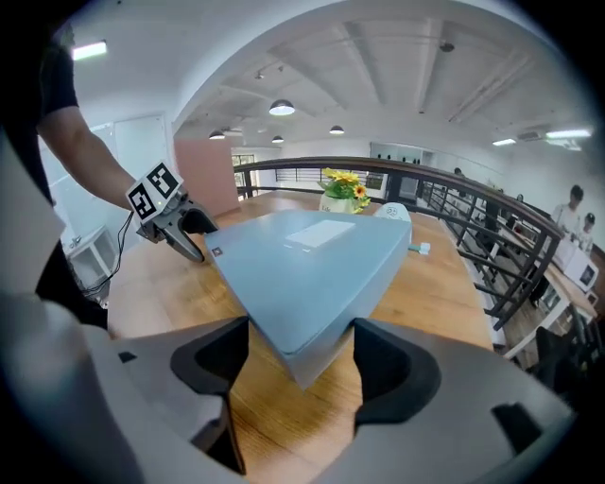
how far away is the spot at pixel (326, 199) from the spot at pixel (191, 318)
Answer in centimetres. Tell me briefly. approx 46.4 cm
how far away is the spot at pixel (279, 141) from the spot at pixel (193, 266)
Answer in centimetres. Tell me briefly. approx 703.0 cm
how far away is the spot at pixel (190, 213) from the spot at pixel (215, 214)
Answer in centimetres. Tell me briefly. approx 32.8 cm
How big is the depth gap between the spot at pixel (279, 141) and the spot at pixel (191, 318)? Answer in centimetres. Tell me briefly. Around 522.8 cm deeper.
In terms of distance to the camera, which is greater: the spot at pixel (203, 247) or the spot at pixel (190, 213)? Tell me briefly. The spot at pixel (203, 247).
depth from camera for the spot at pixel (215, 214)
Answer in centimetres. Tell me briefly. About 55.4 cm from the camera.
